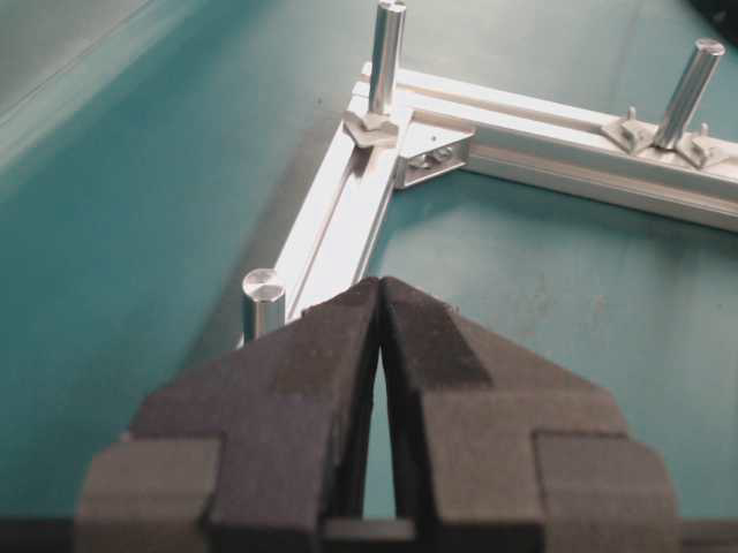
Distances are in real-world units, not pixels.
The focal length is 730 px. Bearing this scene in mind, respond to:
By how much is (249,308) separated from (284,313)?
0.037 ft

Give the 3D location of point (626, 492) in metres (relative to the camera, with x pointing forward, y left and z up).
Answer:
(0.065, -0.024, -0.020)

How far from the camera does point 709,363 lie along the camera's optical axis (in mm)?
299

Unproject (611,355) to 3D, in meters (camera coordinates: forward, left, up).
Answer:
(0.297, -0.103, -0.034)

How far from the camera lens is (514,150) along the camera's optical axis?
365 mm

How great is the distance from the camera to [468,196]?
357 mm

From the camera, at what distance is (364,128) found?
33.4 centimetres

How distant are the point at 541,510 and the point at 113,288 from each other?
0.854 ft

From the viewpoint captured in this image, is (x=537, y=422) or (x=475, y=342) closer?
(x=537, y=422)

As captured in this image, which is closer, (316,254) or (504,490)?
(504,490)

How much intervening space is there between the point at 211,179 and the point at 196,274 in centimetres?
6.2

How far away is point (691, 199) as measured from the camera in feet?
1.158

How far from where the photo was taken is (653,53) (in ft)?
1.559

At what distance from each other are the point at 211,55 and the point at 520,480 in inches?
15.53

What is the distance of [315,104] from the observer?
0.399 m

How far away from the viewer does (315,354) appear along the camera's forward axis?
0.317 feet

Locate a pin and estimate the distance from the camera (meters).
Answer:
(263,302), 0.191 meters

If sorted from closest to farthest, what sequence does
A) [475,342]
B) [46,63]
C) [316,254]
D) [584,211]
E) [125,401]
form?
[475,342] < [125,401] < [316,254] < [584,211] < [46,63]
